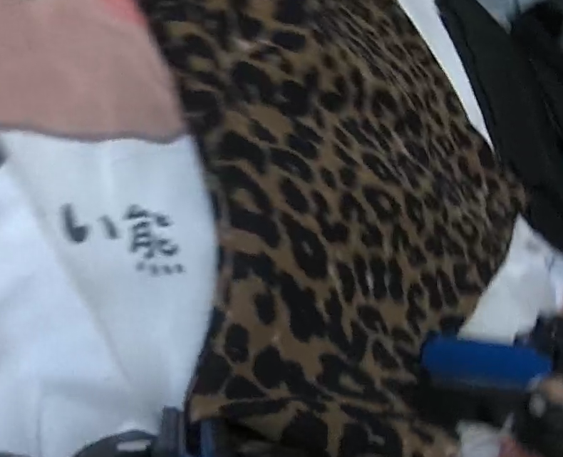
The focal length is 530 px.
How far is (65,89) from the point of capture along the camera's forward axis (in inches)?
6.20

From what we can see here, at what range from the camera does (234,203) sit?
0.176 metres

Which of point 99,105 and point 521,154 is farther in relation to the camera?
point 521,154

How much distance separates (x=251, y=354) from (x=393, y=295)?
4.01 inches

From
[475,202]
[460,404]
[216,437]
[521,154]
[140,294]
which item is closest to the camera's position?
[216,437]

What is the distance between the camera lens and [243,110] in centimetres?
19.3

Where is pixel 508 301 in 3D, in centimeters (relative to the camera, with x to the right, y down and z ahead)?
(15.4, 4.5, 32.9)

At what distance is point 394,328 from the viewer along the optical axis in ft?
0.757

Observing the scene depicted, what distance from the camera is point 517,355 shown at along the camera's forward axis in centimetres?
19.4

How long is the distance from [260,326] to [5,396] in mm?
83

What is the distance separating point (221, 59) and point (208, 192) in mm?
59

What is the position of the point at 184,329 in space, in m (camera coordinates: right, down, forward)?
(-0.029, 0.030, 0.154)

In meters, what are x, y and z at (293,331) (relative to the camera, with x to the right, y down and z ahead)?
(0.004, 0.034, 0.176)

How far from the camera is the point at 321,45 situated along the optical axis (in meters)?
0.252

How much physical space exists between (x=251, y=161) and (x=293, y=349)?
0.218ft

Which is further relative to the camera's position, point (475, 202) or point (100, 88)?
point (475, 202)

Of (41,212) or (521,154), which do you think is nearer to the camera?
(41,212)

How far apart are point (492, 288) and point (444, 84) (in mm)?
156

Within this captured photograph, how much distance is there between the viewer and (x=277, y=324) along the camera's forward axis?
0.171m

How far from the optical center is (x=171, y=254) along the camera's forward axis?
16.2 centimetres

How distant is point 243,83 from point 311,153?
41 mm

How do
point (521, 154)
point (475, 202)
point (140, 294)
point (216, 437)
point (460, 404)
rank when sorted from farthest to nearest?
1. point (521, 154)
2. point (475, 202)
3. point (460, 404)
4. point (140, 294)
5. point (216, 437)

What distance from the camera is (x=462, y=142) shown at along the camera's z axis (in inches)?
15.03
